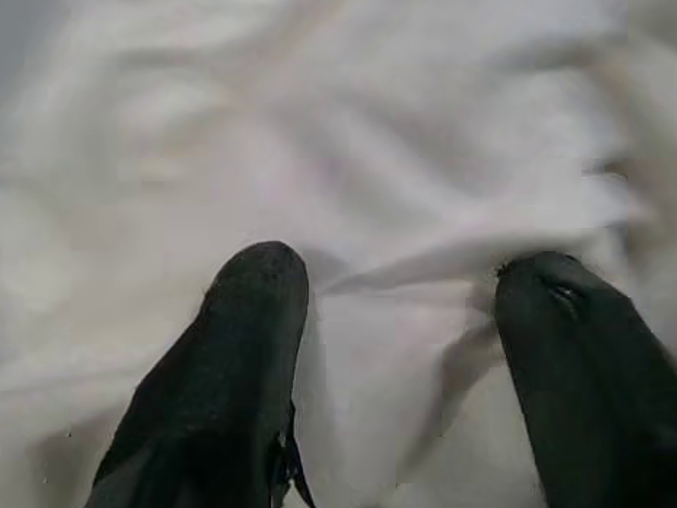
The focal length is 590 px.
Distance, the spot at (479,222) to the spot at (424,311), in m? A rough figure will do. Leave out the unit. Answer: 0.02
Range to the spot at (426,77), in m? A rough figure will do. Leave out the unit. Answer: 0.11
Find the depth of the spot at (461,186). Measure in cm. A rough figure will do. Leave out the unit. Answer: 11
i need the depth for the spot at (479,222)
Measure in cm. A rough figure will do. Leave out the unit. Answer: 10
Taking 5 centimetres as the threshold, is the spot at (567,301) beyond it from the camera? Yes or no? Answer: Yes.
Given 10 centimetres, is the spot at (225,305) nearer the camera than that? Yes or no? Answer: Yes.
